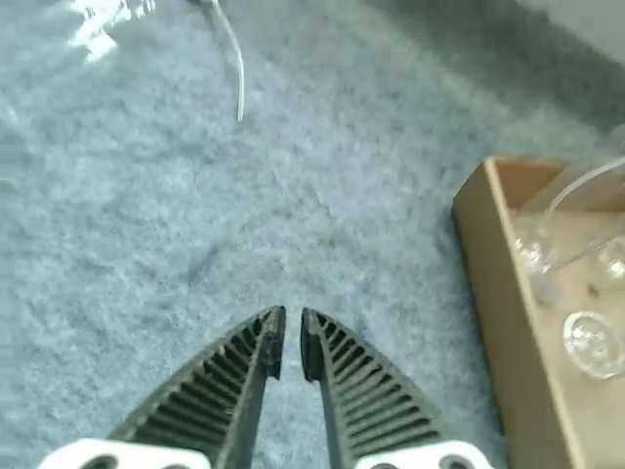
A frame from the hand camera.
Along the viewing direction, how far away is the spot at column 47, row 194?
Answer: 8.5 in.
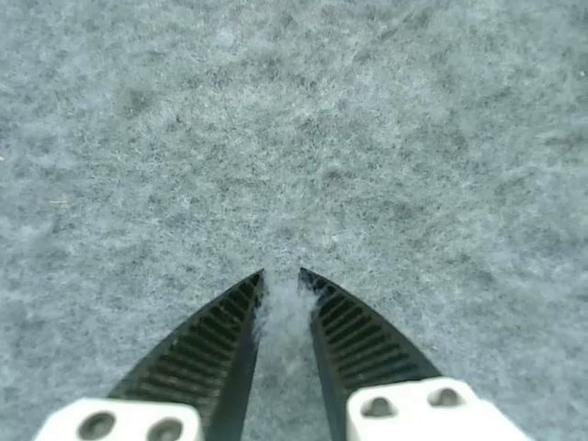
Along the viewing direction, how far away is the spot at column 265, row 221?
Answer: 5.4 in.
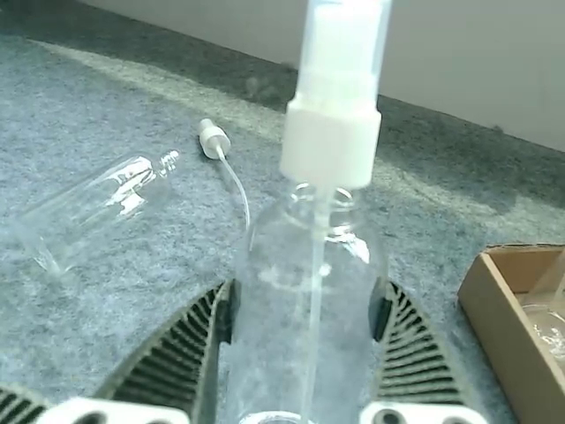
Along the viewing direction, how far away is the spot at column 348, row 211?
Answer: 3.8 in.
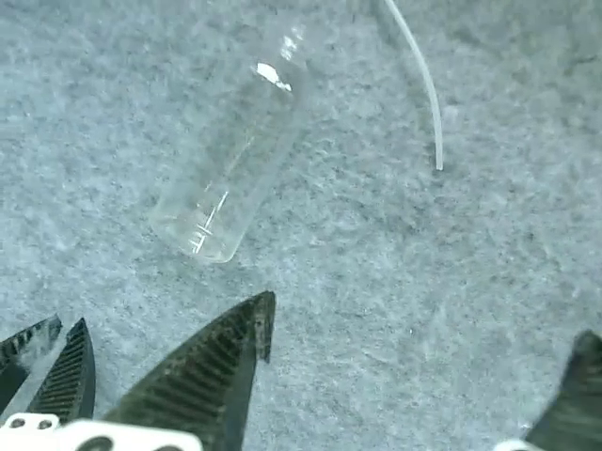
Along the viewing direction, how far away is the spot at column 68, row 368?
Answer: 7.9 in.
